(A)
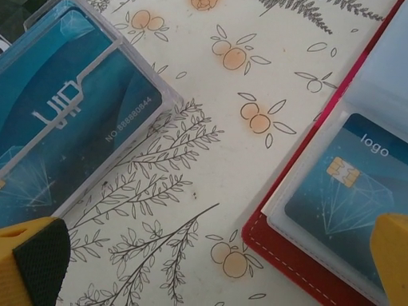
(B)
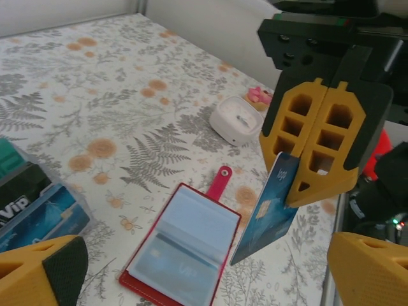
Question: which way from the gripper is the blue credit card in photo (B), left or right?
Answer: Right.

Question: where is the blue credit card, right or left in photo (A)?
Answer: Right.

